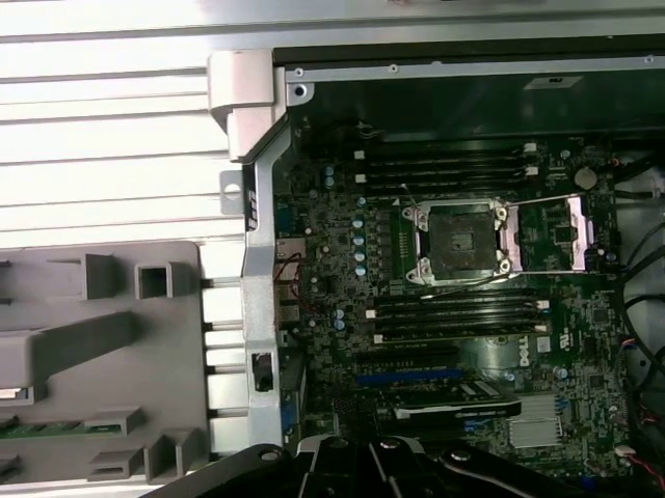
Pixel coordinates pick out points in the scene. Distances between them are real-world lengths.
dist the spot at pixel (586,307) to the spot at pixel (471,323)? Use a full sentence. The segment joining the spot at pixel (586,307) and the spot at pixel (471,323) has a length of 0.107m.
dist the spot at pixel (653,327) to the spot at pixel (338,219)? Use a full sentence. The segment joining the spot at pixel (653,327) and the spot at pixel (338,219) has a length of 0.310m.
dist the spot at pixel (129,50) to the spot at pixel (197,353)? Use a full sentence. The segment joining the spot at pixel (129,50) and the spot at pixel (197,353) has a length of 0.291m.
